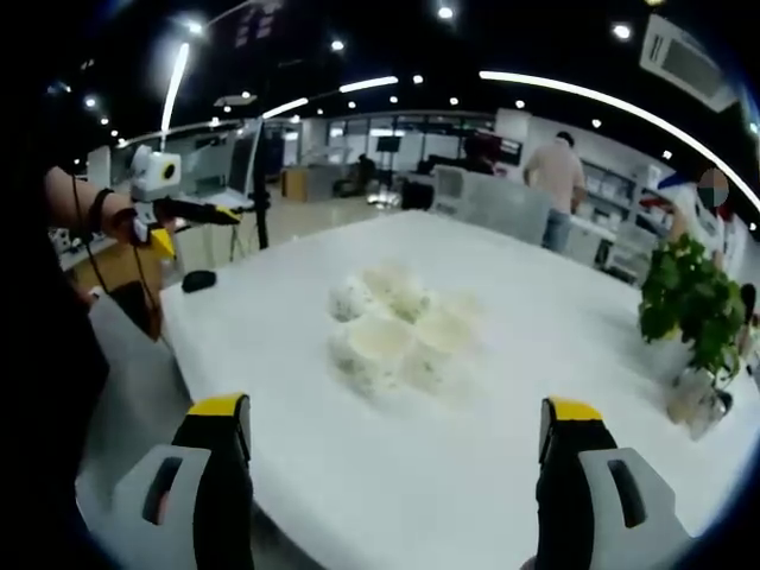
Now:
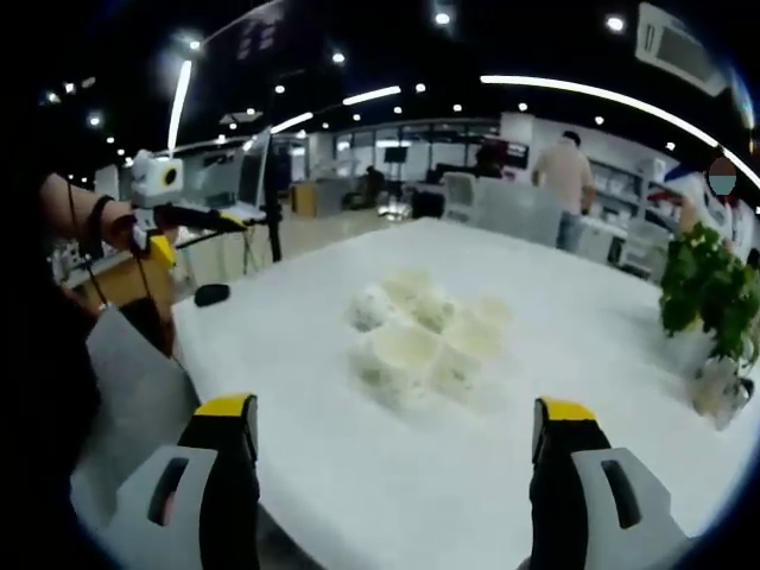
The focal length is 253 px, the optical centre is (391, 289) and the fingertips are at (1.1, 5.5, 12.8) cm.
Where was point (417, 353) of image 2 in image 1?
[391, 345]
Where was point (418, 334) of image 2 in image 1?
[393, 326]
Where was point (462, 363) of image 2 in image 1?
[434, 356]
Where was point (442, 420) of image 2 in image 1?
[413, 411]
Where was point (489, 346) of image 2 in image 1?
[463, 340]
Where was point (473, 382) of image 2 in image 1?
[443, 375]
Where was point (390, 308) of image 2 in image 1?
[367, 300]
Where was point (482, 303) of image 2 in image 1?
[461, 298]
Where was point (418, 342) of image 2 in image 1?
[392, 334]
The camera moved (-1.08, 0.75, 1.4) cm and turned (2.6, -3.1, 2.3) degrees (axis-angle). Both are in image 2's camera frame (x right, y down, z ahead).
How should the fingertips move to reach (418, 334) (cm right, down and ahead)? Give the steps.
Same point in image 1: (393, 326)
Lens distortion: small
Corrected for the turn = (393, 326) rotated by (-2.6, 3.1, -2.3) degrees = (409, 338)
Shift in x = 409 - 418 = -9 px, too small to triangulate
Depth: about 28.6 cm
Right of the camera = (x - centre x) * depth / focal length = (418 - 391) * 28.6 / 253 = 3.1 cm
Down from the camera = (y - centre y) * depth / focal length = (334 - 289) * 28.6 / 253 = 5.1 cm
From the fingertips = (right, down, depth) - fingertips = (3.1, 5.1, 28.6) - (1.1, 5.5, 12.8) = (2.0, -0.4, 15.8) cm
If I closed now, would that point be between the fingertips? no
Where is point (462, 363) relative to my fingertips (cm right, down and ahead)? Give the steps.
Same point in image 1: (434, 356)
Lens distortion: too large to triangulate
Depth: about 26.5 cm
Right of the camera: about 7.8 cm
Down from the camera: about 8.3 cm
From the fingertips = (right, down, depth) - fingertips = (7.8, 8.3, 26.5) - (1.1, 5.5, 12.8) = (6.7, 2.8, 13.7) cm
If I closed now, would that point be between the fingertips? no
